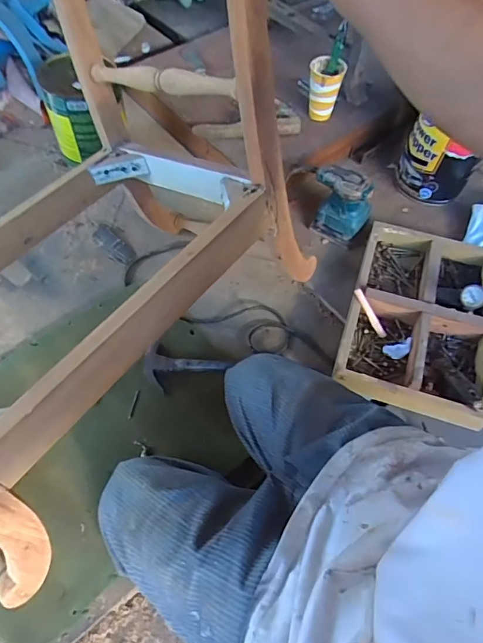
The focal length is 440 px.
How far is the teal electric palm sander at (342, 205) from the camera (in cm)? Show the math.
Endpoints: (342, 166), (342, 244)
True size ~ 16.2 cm
Apparent size = 244 - 166 = 78 px
Distance = focal length * true size / apparent size = 440 * 16.2 / 78 = 91.4 cm
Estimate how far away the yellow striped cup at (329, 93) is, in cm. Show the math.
Endpoints: (329, 56), (311, 120)
True size ~ 15.4 cm
Apparent size = sqrt((329 - 311)**2 + (120 - 56)**2) = 66 px
Distance = focal length * true size / apparent size = 440 * 15.4 / 66 = 102.7 cm
